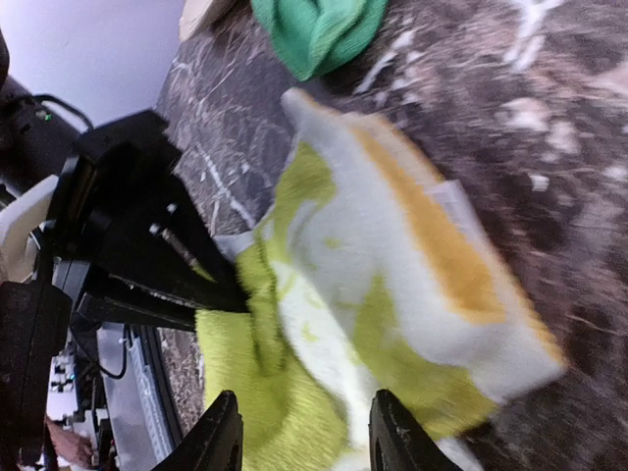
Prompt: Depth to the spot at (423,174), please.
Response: 107 millimeters

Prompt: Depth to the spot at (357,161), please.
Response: 107 millimeters

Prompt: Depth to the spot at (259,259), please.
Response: 159 millimeters

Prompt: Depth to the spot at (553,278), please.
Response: 77 millimeters

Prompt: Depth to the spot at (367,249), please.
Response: 98 millimeters

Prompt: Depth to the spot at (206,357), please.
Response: 139 millimeters

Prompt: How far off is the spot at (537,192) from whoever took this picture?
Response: 83 millimeters

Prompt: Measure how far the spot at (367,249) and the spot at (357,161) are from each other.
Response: 30 millimeters

